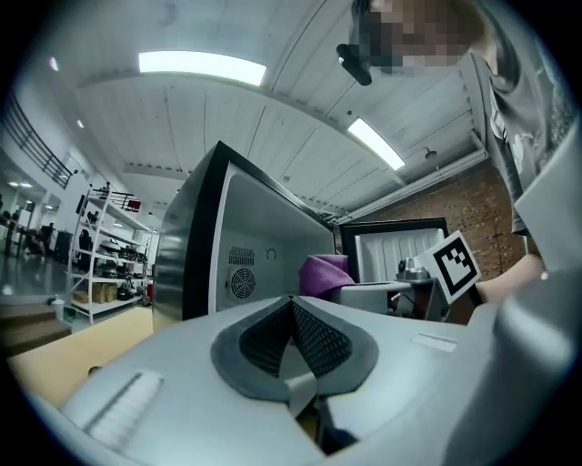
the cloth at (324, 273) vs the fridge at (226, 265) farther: fridge
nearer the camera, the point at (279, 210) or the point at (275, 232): point at (279, 210)
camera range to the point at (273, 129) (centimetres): 157.0
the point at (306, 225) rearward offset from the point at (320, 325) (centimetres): 26.9
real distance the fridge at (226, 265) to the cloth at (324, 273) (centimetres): 26.7
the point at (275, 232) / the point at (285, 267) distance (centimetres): 16.8
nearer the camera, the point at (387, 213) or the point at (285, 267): point at (285, 267)
